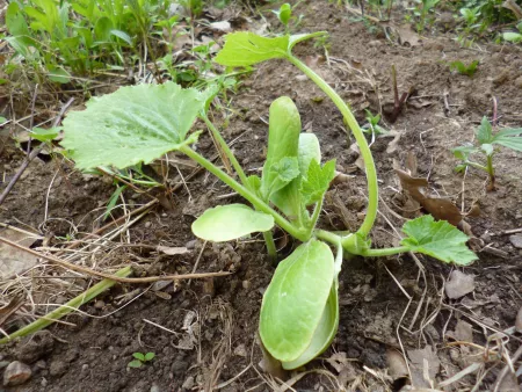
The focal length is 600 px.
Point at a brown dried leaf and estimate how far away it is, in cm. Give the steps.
Position in the image: (429, 202)
Edges: (396, 172), (459, 222)
Apparent span = √((459 - 396)² + (222 - 172)²) = 80 px
True span ≈ 4.7 cm
Distance from the camera = focal length × true span / apparent span = 600 × 4.7 / 80 = 35.2 cm
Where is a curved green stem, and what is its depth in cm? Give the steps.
Position in the image: (357, 137)
Edges: (292, 56), (376, 216)
Apparent span = √((376 - 292)² + (216 - 56)²) = 181 px
True span ≈ 9.4 cm
Distance from the camera = focal length × true span / apparent span = 600 × 9.4 / 181 = 31.2 cm
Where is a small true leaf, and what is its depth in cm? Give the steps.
Position in the image: (132, 125)
Edges: (63, 145), (205, 101)
Apparent span = √((205 - 63)² + (145 - 101)²) = 149 px
True span ≈ 7.7 cm
Distance from the camera = focal length × true span / apparent span = 600 × 7.7 / 149 = 31.0 cm
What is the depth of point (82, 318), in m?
0.329
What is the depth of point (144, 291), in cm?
34.1
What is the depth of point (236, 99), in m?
0.472
